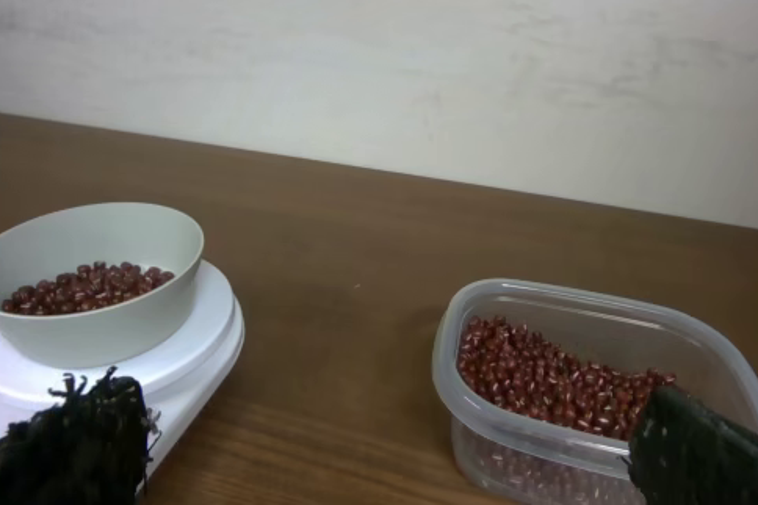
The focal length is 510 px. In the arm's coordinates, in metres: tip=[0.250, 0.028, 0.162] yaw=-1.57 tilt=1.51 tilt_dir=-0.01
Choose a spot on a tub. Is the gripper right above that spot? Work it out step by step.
Tub: at (528, 443)
Where the gripper would land: below the image
Offset right in the image ≈ 0.064 m
Offset up in the image ≈ 0.083 m
Image right, in the arm's axes = (cos(yaw), sin(yaw)) = (cos(-1.57), sin(-1.57)) = (0.001, -1.000)
Image up, in the arm's axes = (-sin(yaw), cos(yaw)) = (1.000, 0.001)
Move = offset right * image right + offset up * image up = 0.064 * (0.001, -1.000) + 0.083 * (1.000, 0.001) = (0.083, -0.064) m
Target = tip + move = (0.250, 0.028) + (0.083, -0.064) = (0.333, -0.036) m
Distance to move = sqrt(0.083^2 + (-0.064)^2) = 0.105 m
Lined up (within 0.02 m)? 0.105 >= 0.02, so no
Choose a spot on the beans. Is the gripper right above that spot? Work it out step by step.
Beans: at (82, 286)
Where the gripper would land: below the image
Offset right in the image ≈ -0.189 m
Offset up in the image ≈ 0.189 m
Image right, in the arm's axes = (cos(yaw), sin(yaw)) = (cos(-1.57), sin(-1.57)) = (0.001, -1.000)
Image up, in the arm's axes = (-sin(yaw), cos(yaw)) = (1.000, 0.001)
Move = offset right * image right + offset up * image up = -0.189 * (0.001, -1.000) + 0.189 * (1.000, 0.001) = (0.189, 0.189) m
Target = tip + move = (0.250, 0.028) + (0.189, 0.189) = (0.439, 0.217) m
Distance to move = sqrt(0.189^2 + 0.189^2) = 0.267 m
Lined up (within 0.02 m)? 0.267 >= 0.02, so no
